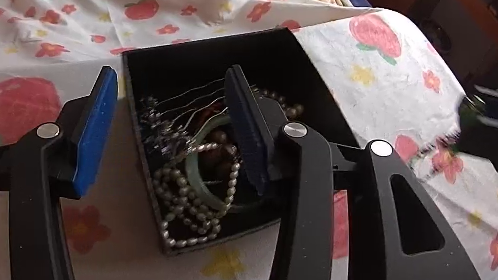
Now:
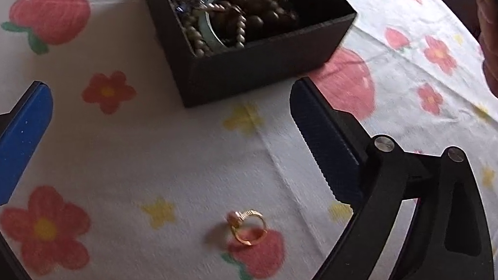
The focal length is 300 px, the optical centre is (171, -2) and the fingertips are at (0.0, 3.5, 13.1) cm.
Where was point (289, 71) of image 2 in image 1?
[281, 218]
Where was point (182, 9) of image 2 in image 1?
[167, 150]
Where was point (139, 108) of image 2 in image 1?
[114, 250]
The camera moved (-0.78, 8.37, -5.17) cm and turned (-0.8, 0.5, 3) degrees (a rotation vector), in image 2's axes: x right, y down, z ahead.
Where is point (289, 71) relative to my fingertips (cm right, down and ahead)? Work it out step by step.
Same point in image 1: (281, 218)
Lens distortion: too large to triangulate
Estimated depth ≈ 20.1 cm
Right of the camera ≈ 8.6 cm
Down from the camera ≈ 5.3 cm
From the fingertips = (right, down, depth) - fingertips = (8.6, 5.3, 20.1) - (0.0, 3.5, 13.1) = (8.6, 1.8, 7.0) cm
Between the fingers? no
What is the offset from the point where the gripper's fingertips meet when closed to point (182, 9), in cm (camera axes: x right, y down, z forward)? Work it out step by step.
Same point in image 1: (167, 150)
Lens distortion: too large to triangulate
Estimated depth ≈ 22.3 cm
Right of the camera = (x - centre x) * depth / focal length = (182 - 171) * 22.3 / 300 = 0.8 cm
Down from the camera = (y - centre y) * depth / focal length = (9 - (-2)) * 22.3 / 300 = 0.8 cm
From the fingertips = (right, down, depth) - fingertips = (0.8, 0.8, 22.3) - (0.0, 3.5, 13.1) = (0.8, -2.7, 9.2) cm
Between the fingers? no
